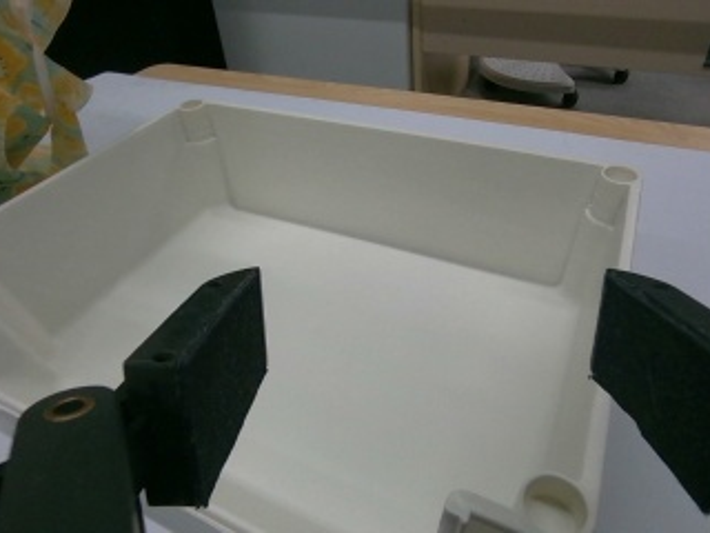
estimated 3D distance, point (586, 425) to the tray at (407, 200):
7.5 in.
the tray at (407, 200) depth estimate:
12.0 in.
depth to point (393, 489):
8.0 in.
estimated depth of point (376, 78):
62.8 in.
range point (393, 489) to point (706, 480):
6.0 in.
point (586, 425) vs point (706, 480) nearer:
Point (706, 480).
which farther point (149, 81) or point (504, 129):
Point (149, 81).
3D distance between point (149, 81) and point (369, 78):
43.4 in.
